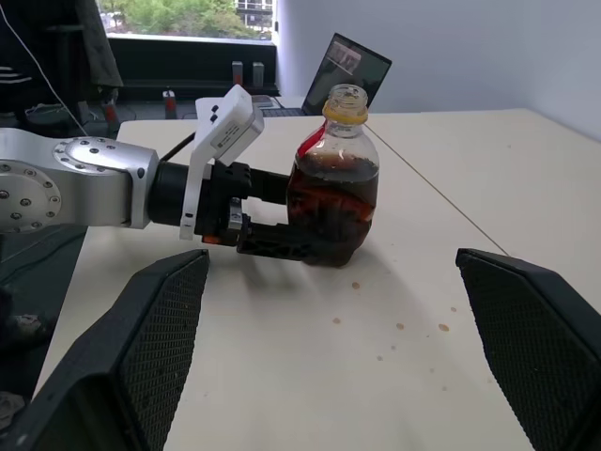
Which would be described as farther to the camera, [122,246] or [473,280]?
[122,246]

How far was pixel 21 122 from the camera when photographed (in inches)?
50.60

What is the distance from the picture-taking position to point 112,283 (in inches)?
10.85

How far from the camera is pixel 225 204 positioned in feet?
0.85

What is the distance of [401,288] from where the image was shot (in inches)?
11.60

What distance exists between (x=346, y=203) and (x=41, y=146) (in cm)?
20.6

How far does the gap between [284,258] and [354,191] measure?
7.5 centimetres

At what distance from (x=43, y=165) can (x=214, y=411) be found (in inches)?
6.96

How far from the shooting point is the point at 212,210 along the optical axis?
10.03 inches

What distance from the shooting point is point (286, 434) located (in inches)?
7.85

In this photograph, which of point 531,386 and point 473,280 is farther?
point 473,280

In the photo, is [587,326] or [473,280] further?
[473,280]

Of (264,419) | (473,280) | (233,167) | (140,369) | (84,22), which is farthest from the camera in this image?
(84,22)

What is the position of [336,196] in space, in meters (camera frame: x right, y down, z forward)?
(0.029, -0.019, 0.270)

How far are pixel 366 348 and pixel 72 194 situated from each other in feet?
0.71

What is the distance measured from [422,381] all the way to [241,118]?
20.1cm

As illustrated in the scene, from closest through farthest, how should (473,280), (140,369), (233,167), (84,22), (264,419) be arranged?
(140,369), (473,280), (264,419), (233,167), (84,22)

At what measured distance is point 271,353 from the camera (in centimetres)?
24.0

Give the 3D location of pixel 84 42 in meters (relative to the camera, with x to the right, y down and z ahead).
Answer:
(-0.782, -0.662, 1.337)

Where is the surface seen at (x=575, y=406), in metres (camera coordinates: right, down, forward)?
(0.047, 0.031, 0.061)

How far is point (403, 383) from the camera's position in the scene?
0.23 meters

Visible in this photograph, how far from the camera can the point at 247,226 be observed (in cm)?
26.1

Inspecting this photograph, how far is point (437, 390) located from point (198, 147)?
0.700 ft
